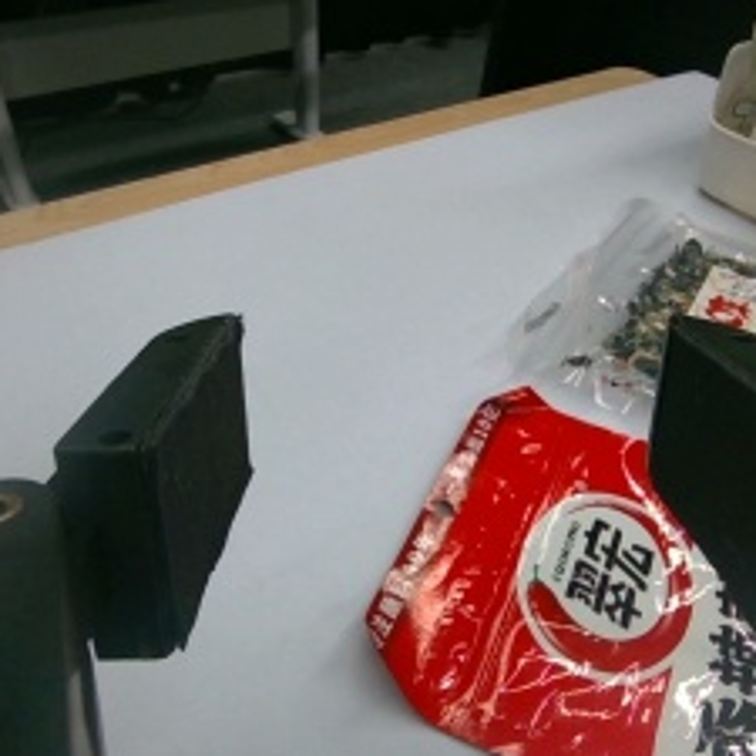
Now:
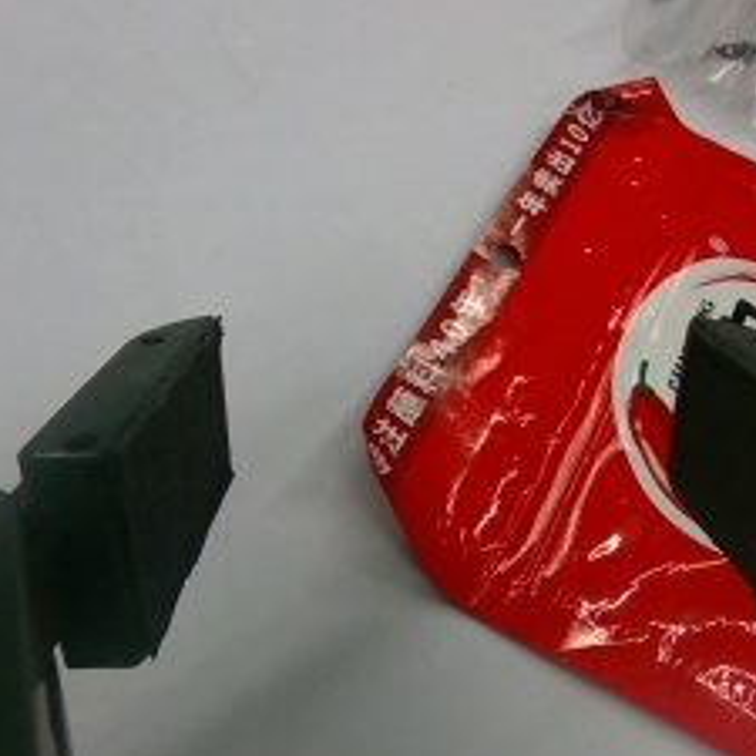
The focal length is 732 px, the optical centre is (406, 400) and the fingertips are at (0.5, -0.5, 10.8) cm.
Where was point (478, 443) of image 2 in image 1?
[436, 624]
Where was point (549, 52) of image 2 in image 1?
[464, 370]
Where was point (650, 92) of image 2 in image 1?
[527, 394]
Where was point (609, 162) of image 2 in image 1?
[506, 440]
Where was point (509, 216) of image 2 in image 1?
[444, 482]
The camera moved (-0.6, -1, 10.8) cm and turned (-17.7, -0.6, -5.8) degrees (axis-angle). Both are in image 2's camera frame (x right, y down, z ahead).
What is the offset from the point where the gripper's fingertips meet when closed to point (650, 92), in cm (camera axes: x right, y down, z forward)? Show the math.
Match in image 1: (527, 394)
Lens distortion: small
Corrected for the turn = (527, 394) rotated by (17.7, 0.6, 5.8) degrees = (553, 174)
Shift in x = 553 - 650 = -97 px
Pixels from centre = 553 - 406 = 147 px
Depth = (focal length * move right - pixels from centre * move ahead) / shift = (732 * (-0.6) - 147 * 10.8) / (-97) = (-439.2 - 1587.6) / (-97) = -2026.8 / (-97) = 20.9 cm
Right of the camera = (x - centre x) * depth / focal length = (650 - 406) * 20.9 / 732 = 7.0 cm
Down from the camera = (y - centre y) * depth / focal length = (92 - 400) * 20.9 / 732 = -8.8 cm
From the fingertips = (right, down, depth) - fingertips = (7.0, -8.8, 20.9) - (0.5, -0.5, 10.8) = (6.5, -8.3, 10.1) cm
Would closing now pinch that exact spot? no
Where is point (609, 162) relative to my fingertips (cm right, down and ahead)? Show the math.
Match in image 1: (506, 440)
Lens distortion: small
Corrected for the turn = (506, 440) rotated by (17.7, 0.6, 5.8) degrees = (524, 221)
Shift in x = 524 - 609 = -85 px
Pixels from centre = 524 - 406 = 118 px
Depth = (focal length * move right - pixels from centre * move ahead) / shift = (732 * (-0.6) - 118 * 10.8) / (-85) = (-439.2 - 1274.4) / (-85) = -1713.6 / (-85) = 20.2 cm
Right of the camera = (x - centre x) * depth / focal length = (609 - 406) * 20.2 / 732 = 5.6 cm
Down from the camera = (y - centre y) * depth / focal length = (162 - 400) * 20.2 / 732 = -6.6 cm
From the fingertips = (right, down, depth) - fingertips = (5.6, -6.6, 20.2) - (0.5, -0.5, 10.8) = (5.1, -6.1, 9.4) cm
Would closing now pinch that exact spot? no
